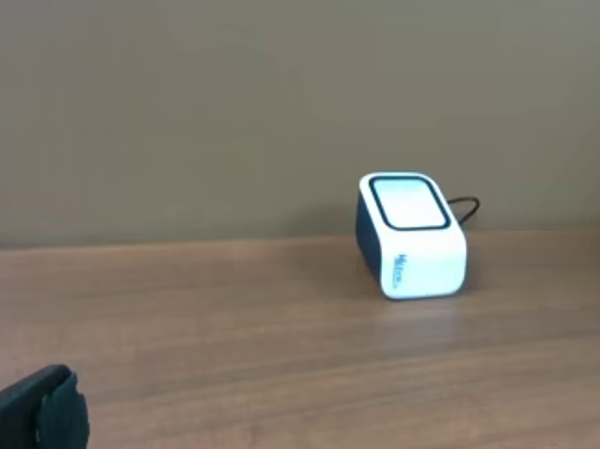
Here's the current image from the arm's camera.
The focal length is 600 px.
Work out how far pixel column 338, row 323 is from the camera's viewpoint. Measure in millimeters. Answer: Maybe 529 millimeters.
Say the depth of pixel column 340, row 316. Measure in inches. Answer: Looks like 21.3 inches.
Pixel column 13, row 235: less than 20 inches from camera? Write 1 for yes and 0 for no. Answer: 0
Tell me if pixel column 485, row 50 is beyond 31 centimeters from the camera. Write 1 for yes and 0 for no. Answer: 1
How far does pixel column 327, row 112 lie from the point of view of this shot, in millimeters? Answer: I'd estimate 640 millimeters.
